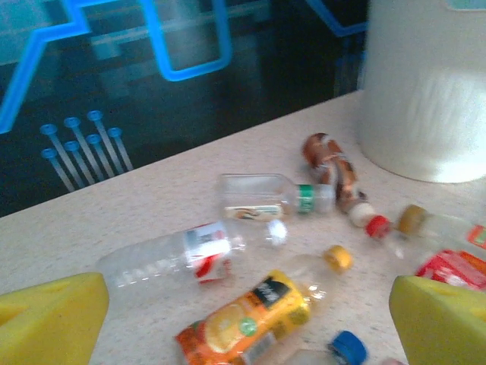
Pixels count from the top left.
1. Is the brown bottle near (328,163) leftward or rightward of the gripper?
Right.
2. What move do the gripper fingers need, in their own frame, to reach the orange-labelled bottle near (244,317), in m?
0.002 metres to the left, 0.162 metres down, 0.118 metres forward.
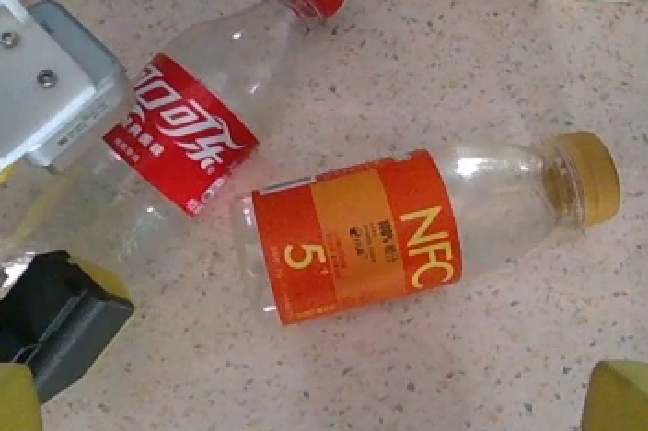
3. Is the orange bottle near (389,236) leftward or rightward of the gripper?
Right.
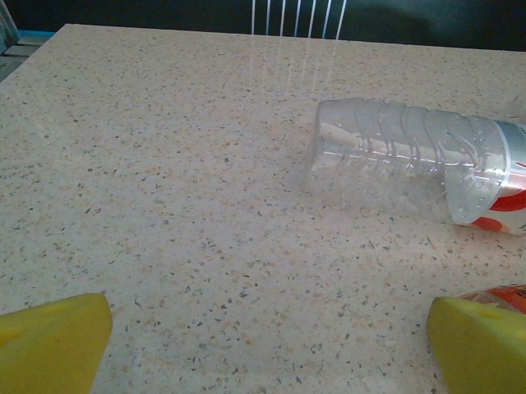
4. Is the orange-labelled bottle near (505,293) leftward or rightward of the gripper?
Right.
